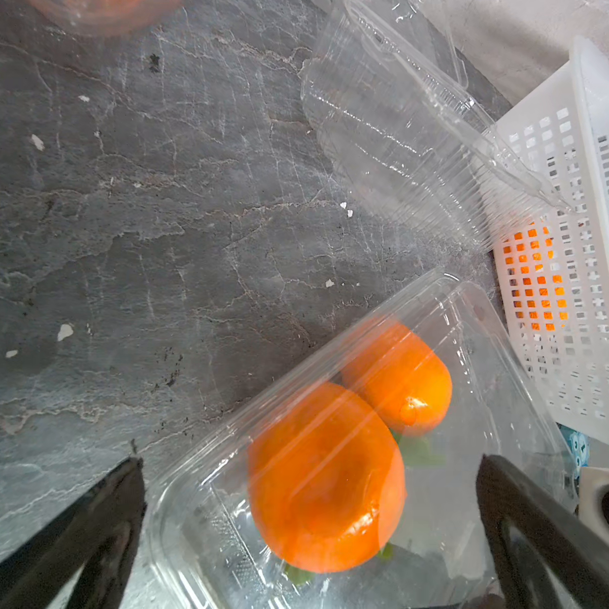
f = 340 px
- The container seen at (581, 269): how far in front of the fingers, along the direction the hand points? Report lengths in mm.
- approximately 196 mm
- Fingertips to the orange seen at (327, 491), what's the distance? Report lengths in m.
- approximately 0.040 m
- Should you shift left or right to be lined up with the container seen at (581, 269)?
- right
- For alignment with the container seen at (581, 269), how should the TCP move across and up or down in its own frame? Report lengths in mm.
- 220 mm to the right / 24 mm down
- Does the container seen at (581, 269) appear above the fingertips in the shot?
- yes
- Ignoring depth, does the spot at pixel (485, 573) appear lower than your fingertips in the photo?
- yes
